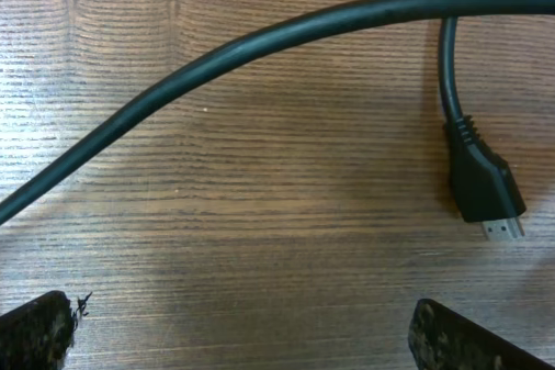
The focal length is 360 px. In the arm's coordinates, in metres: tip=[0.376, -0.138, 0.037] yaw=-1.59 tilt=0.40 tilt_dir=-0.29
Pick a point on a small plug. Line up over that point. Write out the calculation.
Small plug: at (482, 181)
Where the gripper would land: (228, 262)
Gap right in the image ~ 0.097 m
Gap up in the image ~ 0.034 m
Image right, in the arm's axes = (cos(yaw), sin(yaw)) = (cos(-1.59), sin(-1.59)) = (-0.019, -1.000)
Image up, in the arm's axes = (-sin(yaw), cos(yaw)) = (1.000, -0.019)
Move = gap right * image right + gap up * image up = 0.097 * (-0.019, -1.000) + 0.034 * (1.000, -0.019) = (0.032, -0.098) m
New position = tip + move = (0.376, -0.138) + (0.032, -0.098) = (0.408, -0.236) m
Length of the move = sqrt(0.032**2 + (-0.098)**2) = 0.103 m
Lined up to begin with (within 0.02 m)? 0.103 >= 0.02, so no
